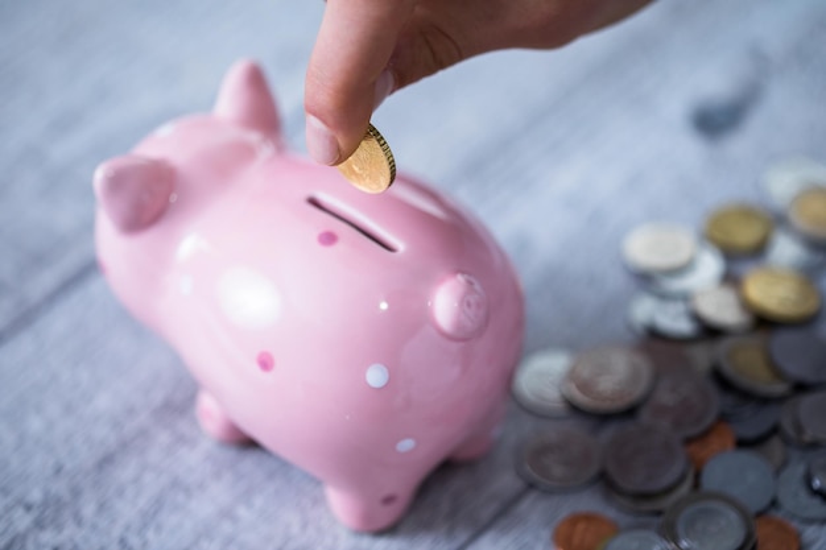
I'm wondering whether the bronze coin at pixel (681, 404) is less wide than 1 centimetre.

No

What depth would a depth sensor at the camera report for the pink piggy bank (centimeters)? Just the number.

46.7

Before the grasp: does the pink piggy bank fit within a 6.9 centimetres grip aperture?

No

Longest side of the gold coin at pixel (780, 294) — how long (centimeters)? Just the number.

2.6

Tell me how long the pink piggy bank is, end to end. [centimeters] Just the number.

12.9

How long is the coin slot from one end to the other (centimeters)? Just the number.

2.9

